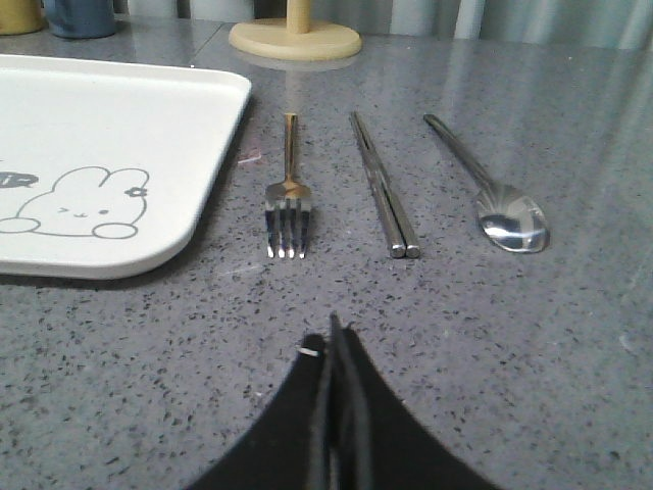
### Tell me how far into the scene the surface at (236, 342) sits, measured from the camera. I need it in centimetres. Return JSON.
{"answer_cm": 19.0}

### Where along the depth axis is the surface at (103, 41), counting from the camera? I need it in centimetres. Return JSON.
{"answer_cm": 52.7}

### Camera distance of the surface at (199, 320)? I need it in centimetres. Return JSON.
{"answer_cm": 19.8}

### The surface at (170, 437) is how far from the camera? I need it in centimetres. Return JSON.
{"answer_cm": 15.6}

